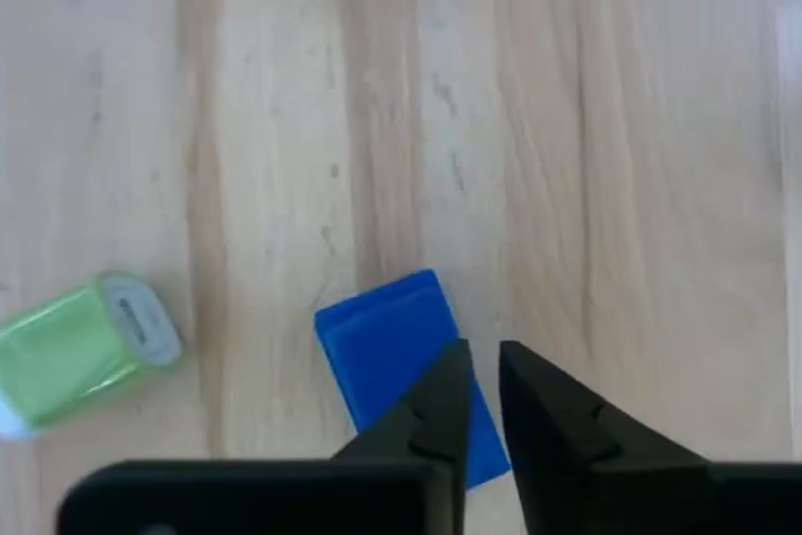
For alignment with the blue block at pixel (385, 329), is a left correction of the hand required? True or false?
true
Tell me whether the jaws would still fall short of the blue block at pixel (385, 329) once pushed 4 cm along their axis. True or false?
false
